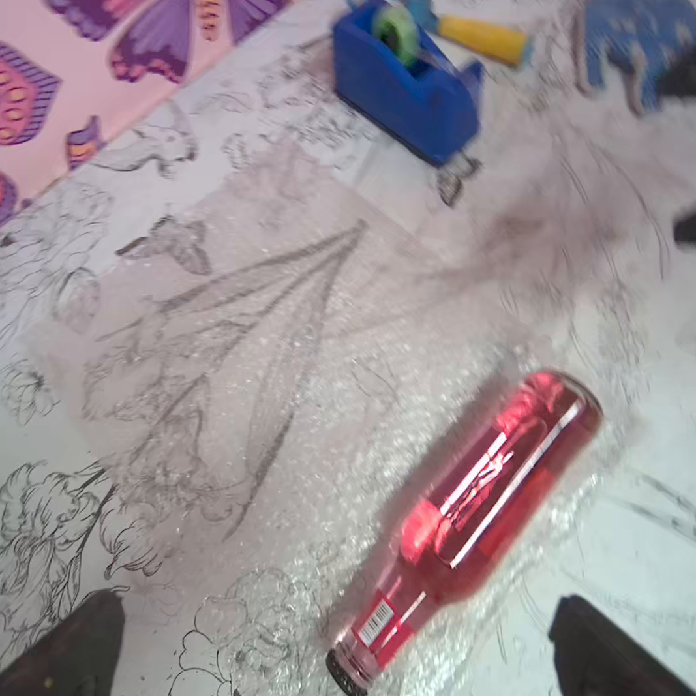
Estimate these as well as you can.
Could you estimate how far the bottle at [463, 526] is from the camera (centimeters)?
approximately 24.9 cm
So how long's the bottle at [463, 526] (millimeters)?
approximately 212 mm
